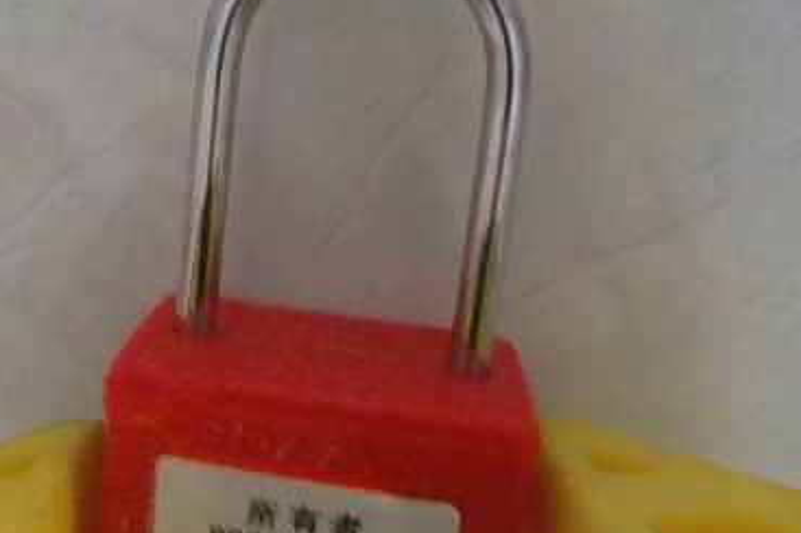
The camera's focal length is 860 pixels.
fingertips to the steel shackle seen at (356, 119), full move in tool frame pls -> 0.5 cm right, 3.6 cm up and 1.3 cm forward
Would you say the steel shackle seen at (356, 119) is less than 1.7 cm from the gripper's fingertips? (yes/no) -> no
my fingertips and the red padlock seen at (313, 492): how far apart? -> about 1.9 cm
